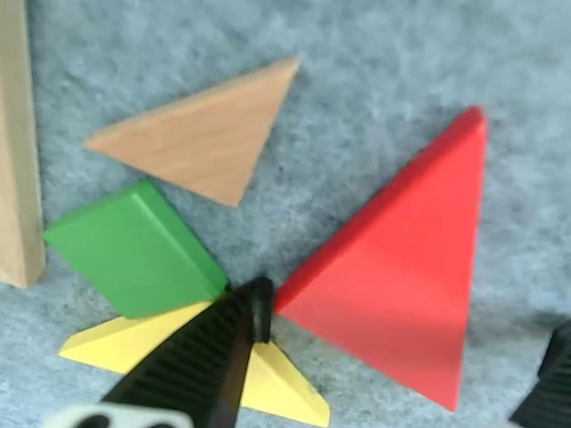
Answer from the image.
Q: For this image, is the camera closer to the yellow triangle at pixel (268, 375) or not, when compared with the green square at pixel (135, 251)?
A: no
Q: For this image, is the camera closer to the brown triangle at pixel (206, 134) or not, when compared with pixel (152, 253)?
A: yes
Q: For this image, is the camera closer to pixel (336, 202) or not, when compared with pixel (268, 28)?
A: no
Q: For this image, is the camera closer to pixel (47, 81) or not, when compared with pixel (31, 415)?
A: yes
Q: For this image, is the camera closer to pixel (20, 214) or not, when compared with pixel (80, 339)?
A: yes
